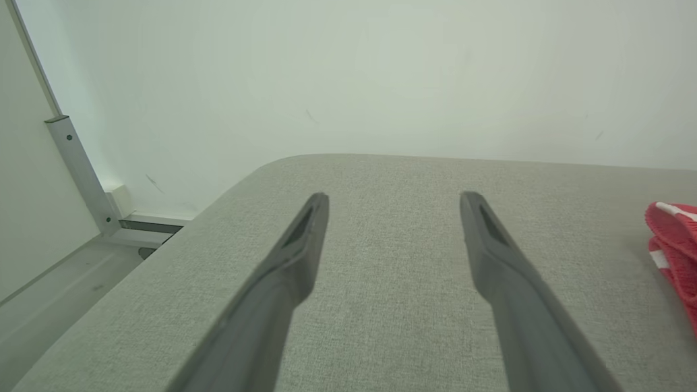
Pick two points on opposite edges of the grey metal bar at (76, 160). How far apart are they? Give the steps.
Physical size ≈ 33.6 cm
Edges: (56, 117), (112, 234)
Apparent size = √((112 − 56)² + (234 − 117)²) = 130 px
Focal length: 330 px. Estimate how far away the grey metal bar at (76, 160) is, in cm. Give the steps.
Distance = focal length × physical size / apparent size = 330 × 33.6 / 130 = 85.3 cm
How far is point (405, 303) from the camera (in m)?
0.268
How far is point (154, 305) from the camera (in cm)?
28.0
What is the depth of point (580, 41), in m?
0.573
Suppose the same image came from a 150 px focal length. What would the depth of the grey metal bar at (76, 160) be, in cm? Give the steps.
Distance = focal length × physical size / apparent size = 150 × 33.6 / 130 = 38.8 cm
